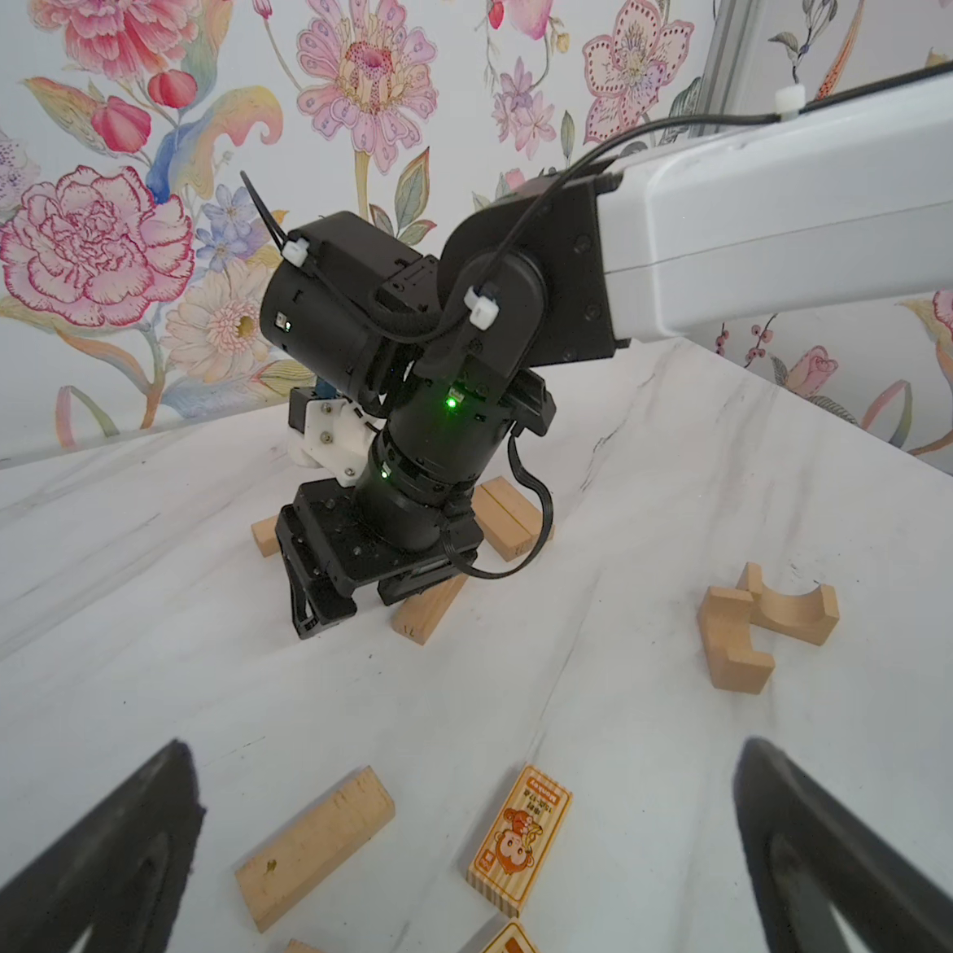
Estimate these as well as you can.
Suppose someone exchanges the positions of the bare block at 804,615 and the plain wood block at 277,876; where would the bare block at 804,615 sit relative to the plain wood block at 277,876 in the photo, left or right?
left
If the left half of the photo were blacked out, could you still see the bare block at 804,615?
yes
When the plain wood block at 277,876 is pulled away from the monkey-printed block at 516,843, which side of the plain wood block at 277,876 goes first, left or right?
left
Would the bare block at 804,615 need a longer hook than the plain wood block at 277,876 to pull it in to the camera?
yes
